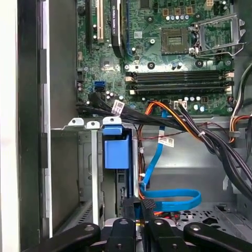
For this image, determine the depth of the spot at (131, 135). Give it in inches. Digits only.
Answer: 8.0
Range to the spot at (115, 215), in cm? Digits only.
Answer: 19.5
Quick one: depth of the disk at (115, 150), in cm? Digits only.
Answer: 19.2
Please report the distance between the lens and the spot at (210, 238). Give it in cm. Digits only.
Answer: 9.8
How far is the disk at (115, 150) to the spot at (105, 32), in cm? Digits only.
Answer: 22.9
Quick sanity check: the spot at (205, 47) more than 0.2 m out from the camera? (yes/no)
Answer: Yes
